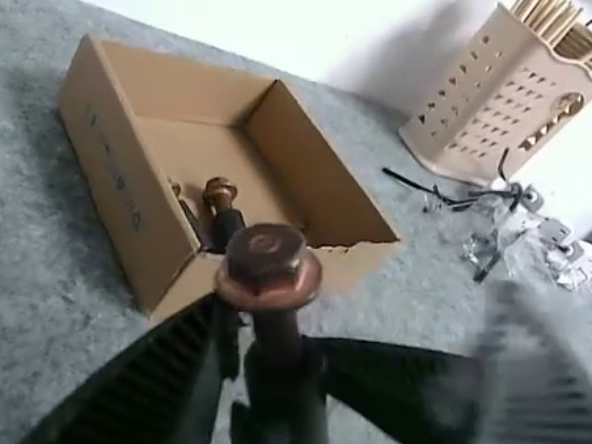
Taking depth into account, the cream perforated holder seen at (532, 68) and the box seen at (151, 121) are 35 cm apart.
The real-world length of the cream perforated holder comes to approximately 20 cm.
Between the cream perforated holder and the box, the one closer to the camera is the box.
